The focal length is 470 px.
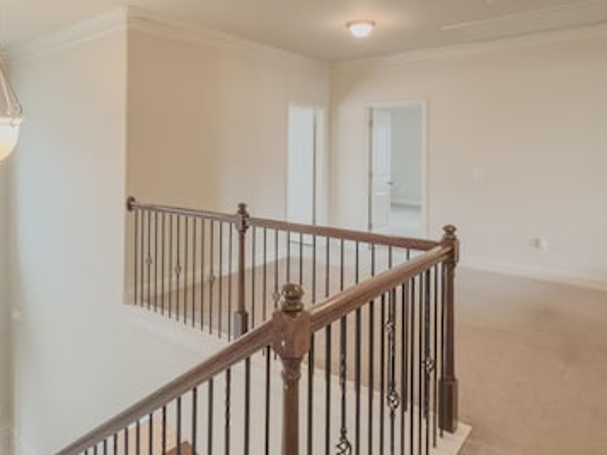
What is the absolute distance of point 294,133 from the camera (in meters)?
6.59

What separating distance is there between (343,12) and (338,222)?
10.4ft

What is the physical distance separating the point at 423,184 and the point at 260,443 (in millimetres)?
3553

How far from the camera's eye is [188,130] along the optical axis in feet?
15.1

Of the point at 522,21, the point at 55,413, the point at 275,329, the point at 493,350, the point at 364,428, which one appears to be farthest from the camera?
the point at 55,413

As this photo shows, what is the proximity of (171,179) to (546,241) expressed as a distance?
151 inches

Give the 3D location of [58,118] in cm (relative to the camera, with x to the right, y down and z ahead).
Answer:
(-264, -118, 475)

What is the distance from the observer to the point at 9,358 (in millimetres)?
5926

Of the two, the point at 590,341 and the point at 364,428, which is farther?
the point at 590,341

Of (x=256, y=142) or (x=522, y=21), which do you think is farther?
(x=256, y=142)

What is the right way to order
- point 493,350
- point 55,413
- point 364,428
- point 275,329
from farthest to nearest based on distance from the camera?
point 55,413 > point 493,350 > point 364,428 > point 275,329

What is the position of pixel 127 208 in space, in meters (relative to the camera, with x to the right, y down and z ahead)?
(-1.60, -0.19, 4.15)

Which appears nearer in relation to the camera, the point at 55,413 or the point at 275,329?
the point at 275,329

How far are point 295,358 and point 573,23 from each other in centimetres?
456

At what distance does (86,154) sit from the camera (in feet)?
14.7

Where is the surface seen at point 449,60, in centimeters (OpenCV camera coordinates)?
(167, -196, 536)

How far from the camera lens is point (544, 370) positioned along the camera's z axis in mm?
3239

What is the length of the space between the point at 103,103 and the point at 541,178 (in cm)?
445

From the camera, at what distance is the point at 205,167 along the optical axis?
15.9 feet

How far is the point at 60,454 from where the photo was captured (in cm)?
227

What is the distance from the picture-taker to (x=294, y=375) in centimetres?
140

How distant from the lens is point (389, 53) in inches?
224

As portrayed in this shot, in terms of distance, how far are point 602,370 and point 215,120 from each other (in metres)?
3.79
